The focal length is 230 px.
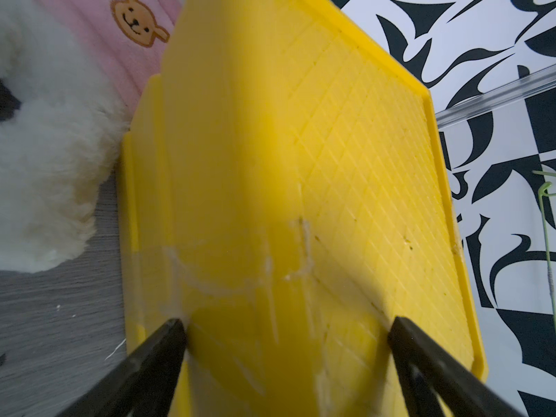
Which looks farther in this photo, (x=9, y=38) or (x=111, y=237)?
(x=111, y=237)

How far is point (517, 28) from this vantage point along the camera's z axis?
39.3 cm

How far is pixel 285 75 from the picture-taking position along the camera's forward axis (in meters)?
0.079

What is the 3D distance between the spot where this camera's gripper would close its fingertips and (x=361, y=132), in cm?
8.9

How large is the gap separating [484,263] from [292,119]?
75.0 cm

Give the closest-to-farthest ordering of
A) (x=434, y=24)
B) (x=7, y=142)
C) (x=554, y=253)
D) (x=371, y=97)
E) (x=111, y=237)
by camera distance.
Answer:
(x=371, y=97) → (x=7, y=142) → (x=111, y=237) → (x=434, y=24) → (x=554, y=253)

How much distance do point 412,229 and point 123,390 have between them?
0.446 ft

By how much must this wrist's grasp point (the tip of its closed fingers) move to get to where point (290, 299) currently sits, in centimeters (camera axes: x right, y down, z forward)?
(0.1, -2.4, -3.3)

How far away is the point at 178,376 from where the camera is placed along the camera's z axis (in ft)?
0.302

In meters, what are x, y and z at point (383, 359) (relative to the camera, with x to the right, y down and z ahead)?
(0.039, 0.052, 0.088)

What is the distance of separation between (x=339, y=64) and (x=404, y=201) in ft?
0.243

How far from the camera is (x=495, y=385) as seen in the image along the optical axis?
0.573 m

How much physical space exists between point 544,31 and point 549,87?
16.8 cm

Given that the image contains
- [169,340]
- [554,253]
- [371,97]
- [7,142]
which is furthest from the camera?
[554,253]

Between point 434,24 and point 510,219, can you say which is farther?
point 510,219

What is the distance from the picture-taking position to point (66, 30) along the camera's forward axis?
0.151 m

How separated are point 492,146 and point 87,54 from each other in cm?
80.2

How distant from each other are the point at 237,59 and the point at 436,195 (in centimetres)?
15.7

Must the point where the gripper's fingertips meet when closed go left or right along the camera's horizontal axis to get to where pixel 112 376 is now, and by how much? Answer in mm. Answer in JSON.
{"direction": "left", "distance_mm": 51}

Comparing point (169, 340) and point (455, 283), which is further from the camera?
point (455, 283)

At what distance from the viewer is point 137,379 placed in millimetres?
74

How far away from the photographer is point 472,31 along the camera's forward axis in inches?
15.49

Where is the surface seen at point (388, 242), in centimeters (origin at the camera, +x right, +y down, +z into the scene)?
(5.1, 1.5, 10.6)

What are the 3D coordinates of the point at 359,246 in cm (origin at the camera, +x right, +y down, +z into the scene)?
(3.2, 1.4, 9.0)

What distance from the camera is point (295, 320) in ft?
0.209

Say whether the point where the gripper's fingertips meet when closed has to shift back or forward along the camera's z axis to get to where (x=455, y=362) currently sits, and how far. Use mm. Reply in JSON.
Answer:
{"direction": "back", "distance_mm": 31}

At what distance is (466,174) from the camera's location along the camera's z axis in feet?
2.030
